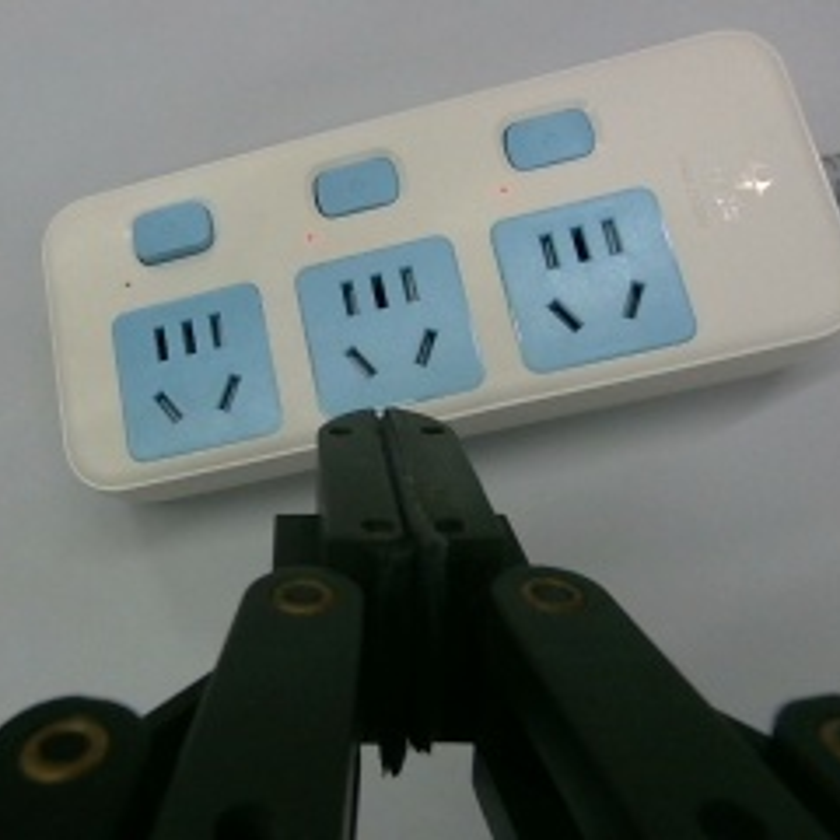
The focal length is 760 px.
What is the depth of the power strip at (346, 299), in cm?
15.7
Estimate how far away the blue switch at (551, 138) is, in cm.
15.5
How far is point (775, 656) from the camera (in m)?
0.16
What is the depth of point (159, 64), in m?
0.22
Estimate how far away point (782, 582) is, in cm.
16.4
